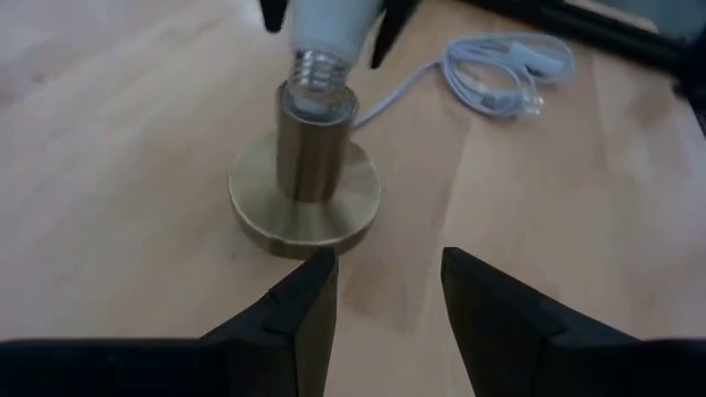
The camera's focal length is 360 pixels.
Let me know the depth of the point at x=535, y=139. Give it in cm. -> 32.2 cm
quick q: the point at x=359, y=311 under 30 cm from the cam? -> yes
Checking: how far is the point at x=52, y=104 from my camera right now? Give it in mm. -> 248 mm
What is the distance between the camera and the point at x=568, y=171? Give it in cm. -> 30.2 cm
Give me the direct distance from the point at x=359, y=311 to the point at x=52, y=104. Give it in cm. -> 25.5 cm
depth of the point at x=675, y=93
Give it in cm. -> 43.0 cm
